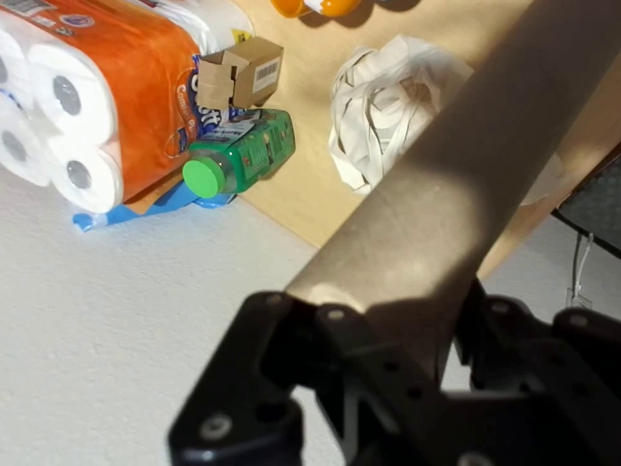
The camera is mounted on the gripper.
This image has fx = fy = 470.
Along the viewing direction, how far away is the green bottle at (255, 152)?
Looks like 28.0 inches.
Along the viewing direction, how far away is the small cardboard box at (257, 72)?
Looks like 27.4 inches.
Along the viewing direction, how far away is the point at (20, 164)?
Looks like 26.6 inches.
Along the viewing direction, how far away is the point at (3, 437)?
Looks like 22.8 inches.
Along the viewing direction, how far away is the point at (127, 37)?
Looks like 22.7 inches.
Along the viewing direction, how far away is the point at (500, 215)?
Looks like 5.6 inches.
